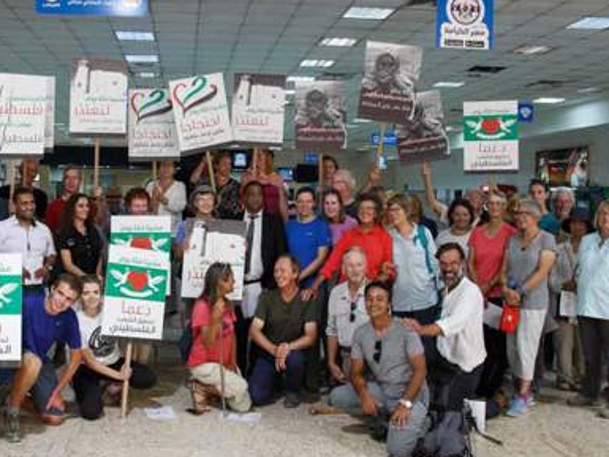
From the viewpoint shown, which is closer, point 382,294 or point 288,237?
point 382,294

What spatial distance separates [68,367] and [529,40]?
35.0 feet

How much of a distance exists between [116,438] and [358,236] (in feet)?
7.75

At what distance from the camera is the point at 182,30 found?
12324 millimetres

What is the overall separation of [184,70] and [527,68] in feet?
23.5

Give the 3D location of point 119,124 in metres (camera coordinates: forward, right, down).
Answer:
(6.52, -1.63, -0.92)

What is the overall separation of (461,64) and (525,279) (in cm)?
1045

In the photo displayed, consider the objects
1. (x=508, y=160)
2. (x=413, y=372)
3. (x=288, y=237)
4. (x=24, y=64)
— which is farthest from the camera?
(x=24, y=64)

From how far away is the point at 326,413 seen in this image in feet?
18.7

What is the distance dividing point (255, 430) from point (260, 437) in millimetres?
143

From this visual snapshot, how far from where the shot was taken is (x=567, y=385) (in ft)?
22.7

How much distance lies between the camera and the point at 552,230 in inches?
284

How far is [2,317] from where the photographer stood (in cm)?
462

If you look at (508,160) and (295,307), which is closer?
(295,307)

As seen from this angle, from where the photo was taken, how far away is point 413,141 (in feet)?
25.8

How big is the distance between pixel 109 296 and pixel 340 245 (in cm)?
184

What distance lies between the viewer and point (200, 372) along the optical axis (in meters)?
5.54

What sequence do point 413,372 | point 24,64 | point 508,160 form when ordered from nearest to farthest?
point 413,372, point 508,160, point 24,64

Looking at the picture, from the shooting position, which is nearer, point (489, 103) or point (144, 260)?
point (144, 260)

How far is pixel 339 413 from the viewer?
5730mm

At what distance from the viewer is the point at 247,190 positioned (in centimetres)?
623

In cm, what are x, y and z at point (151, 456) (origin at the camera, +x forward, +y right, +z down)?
(465, -95, 140)

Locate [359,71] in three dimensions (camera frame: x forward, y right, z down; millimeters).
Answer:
(16332, 1166, -3358)
